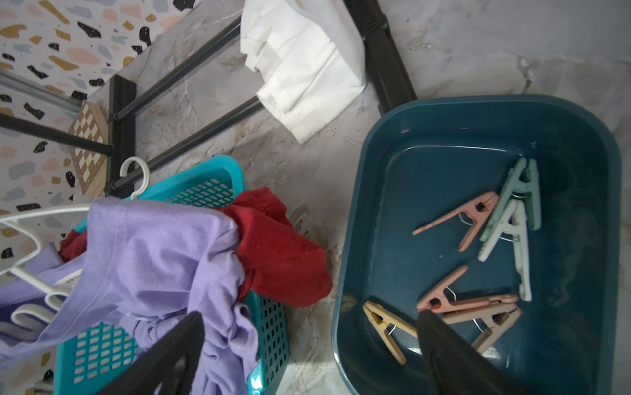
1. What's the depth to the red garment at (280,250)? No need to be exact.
18 cm
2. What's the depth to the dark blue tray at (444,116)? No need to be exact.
20 cm
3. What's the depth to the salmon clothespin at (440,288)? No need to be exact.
21 cm
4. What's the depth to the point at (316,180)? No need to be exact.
30 cm
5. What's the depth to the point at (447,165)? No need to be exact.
23 cm
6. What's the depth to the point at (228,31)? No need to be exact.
38 cm
